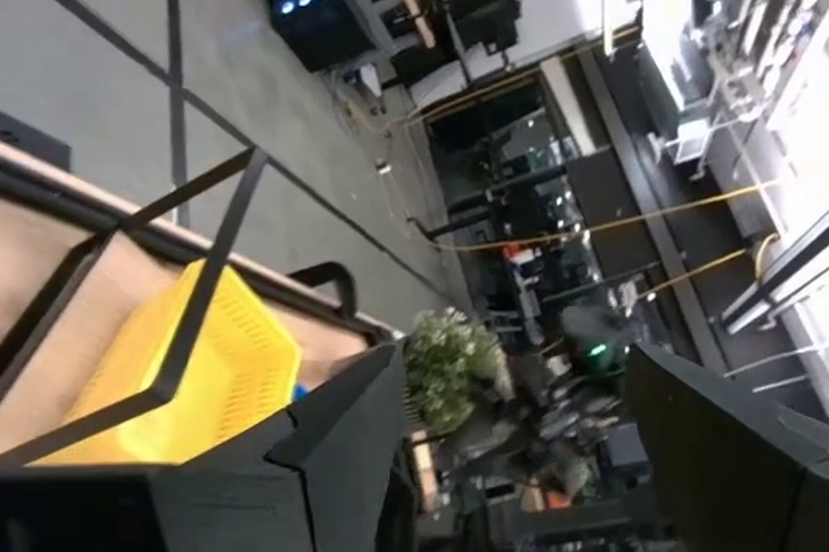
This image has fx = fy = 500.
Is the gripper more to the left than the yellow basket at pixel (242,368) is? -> Nope.
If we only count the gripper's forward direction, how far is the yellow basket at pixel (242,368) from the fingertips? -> 26 centimetres.
